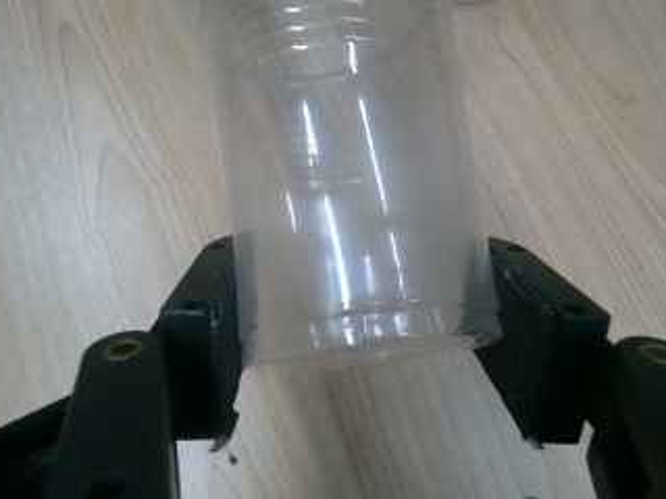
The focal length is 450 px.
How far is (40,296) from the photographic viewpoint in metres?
0.158

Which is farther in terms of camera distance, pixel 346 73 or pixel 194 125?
pixel 194 125

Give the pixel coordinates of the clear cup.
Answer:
[348,188]

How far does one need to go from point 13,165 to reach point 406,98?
0.161 metres

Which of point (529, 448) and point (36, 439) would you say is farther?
point (529, 448)

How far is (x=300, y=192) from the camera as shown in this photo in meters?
0.078

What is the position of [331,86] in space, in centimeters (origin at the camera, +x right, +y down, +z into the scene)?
(0.0, -2.7, 7.5)

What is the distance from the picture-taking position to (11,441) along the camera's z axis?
61mm

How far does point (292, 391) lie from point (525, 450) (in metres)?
0.089

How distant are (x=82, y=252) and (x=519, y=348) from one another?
151 mm

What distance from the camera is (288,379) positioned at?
0.163 meters

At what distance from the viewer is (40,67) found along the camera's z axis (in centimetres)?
17.6

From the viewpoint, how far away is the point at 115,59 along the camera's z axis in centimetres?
18.1

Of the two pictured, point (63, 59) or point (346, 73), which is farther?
point (63, 59)

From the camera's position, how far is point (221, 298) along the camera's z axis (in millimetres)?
77

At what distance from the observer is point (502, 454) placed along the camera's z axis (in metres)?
0.168

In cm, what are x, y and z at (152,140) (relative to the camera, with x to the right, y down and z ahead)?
(-7.1, -4.3, 17.5)

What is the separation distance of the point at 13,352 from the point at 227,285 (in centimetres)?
12.0
